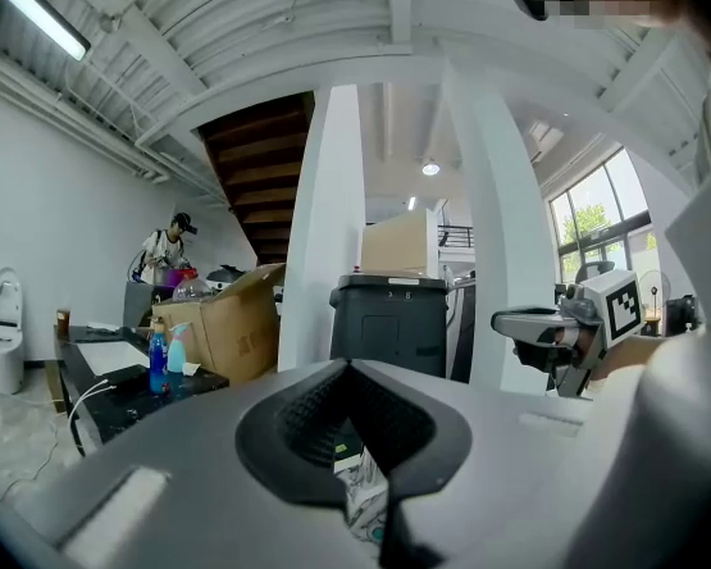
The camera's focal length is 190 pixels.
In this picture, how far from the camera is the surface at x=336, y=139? About 116.2 cm.
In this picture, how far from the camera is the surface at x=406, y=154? About 503.9 cm.
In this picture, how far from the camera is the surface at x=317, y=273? About 100.4 cm.
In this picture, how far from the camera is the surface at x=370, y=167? About 522.0 cm.
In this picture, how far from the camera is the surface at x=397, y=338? About 80.6 cm.
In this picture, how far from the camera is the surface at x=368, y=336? About 80.5 cm.
